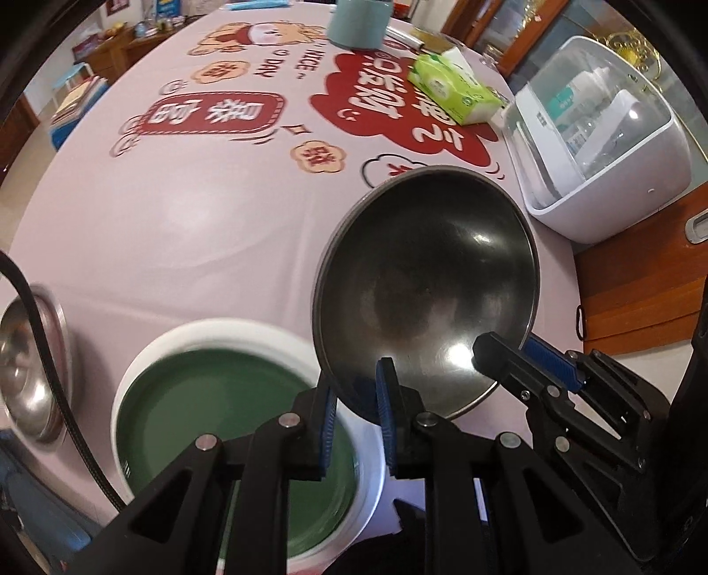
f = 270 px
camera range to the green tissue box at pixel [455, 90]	291 mm
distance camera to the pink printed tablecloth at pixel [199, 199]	212 mm
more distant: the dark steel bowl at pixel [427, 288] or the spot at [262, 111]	the spot at [262, 111]
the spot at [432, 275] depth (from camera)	132 mm
